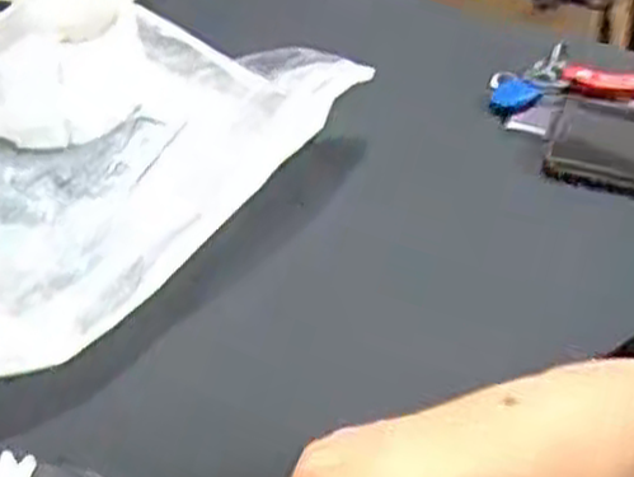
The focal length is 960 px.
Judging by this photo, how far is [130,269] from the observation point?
507 millimetres

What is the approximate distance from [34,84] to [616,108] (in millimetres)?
365

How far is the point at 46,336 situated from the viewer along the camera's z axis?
47.7cm

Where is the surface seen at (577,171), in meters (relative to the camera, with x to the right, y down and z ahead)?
(0.152, -0.039, 0.583)

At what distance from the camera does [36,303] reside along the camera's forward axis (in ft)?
1.625

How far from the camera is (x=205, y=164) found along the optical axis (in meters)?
0.592

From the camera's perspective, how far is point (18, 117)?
602 millimetres

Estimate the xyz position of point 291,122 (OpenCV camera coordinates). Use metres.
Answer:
(-0.017, -0.075, 0.621)

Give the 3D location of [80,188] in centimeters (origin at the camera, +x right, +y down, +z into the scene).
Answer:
(-13.6, -2.9, 54.0)

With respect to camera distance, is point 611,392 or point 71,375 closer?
point 611,392

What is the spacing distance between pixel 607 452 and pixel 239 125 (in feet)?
1.367

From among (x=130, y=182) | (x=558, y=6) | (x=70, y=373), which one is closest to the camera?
(x=70, y=373)

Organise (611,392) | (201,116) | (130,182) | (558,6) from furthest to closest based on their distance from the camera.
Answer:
1. (558,6)
2. (201,116)
3. (130,182)
4. (611,392)

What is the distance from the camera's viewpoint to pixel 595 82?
0.628 metres

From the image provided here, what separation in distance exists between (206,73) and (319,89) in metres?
0.099

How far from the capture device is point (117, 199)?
53.9 centimetres

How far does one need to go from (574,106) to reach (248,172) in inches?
8.24

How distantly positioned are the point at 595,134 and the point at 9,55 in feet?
1.186

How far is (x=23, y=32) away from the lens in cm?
55.9

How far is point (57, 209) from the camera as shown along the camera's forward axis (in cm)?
53.2

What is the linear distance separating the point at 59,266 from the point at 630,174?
1.106 ft

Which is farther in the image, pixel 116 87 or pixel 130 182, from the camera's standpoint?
pixel 116 87

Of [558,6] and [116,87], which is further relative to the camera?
[558,6]
